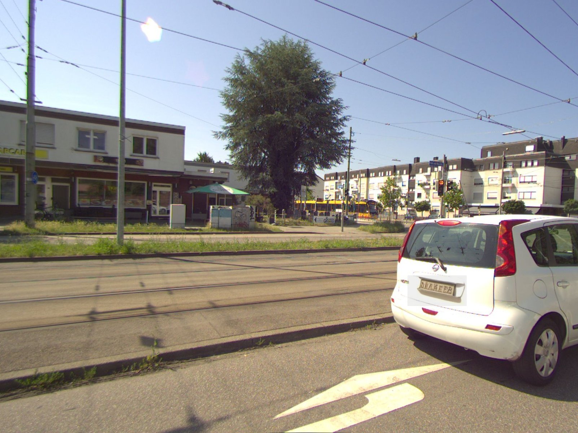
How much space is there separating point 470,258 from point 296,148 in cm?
3487

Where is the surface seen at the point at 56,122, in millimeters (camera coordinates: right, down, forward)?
(-14811, -5747, 23590)

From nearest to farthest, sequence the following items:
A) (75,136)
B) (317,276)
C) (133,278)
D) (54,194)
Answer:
(133,278), (317,276), (75,136), (54,194)

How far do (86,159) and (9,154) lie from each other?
13.1ft

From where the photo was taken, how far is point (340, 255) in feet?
37.8

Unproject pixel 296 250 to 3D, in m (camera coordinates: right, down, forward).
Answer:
(0.28, 1.12, 12.11)

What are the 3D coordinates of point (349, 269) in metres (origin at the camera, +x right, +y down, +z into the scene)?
(1.55, 1.28, 8.92)

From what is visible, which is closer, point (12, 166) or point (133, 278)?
point (133, 278)

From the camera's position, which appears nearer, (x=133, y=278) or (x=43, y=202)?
(x=133, y=278)

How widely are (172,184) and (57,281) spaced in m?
23.1

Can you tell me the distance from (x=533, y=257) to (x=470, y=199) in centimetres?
7644

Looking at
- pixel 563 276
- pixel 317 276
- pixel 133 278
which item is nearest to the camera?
pixel 563 276

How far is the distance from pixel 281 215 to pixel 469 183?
176 ft

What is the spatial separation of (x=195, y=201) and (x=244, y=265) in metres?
23.1

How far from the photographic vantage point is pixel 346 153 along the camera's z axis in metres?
38.0

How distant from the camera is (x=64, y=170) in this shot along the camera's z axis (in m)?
25.6

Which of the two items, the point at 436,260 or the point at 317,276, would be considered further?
the point at 317,276

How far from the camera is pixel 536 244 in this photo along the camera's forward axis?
10.5 ft

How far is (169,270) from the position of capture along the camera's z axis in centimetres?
809

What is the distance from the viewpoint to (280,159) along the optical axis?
37.7 meters

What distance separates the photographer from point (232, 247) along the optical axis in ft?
37.2

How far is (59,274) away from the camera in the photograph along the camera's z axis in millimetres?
7339

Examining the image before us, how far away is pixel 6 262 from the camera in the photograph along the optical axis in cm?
833
